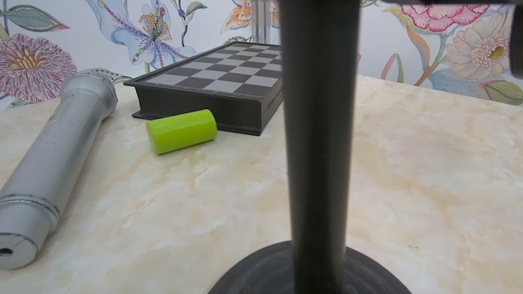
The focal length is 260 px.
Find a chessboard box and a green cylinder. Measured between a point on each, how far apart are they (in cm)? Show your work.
Chessboard box: at (192, 85), depth ≈ 29.4 cm
Green cylinder: at (184, 130), depth ≈ 23.8 cm
Gap across the image ≈ 5.5 cm
Depth gap = 29.4 − 23.8 = 5.6 cm
Total distance = √(gap across the image² + depth gap²) = √(5.5² + 5.6²) = 7.8 cm
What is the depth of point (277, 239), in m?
0.169
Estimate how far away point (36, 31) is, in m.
0.338
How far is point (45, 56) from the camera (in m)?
0.352
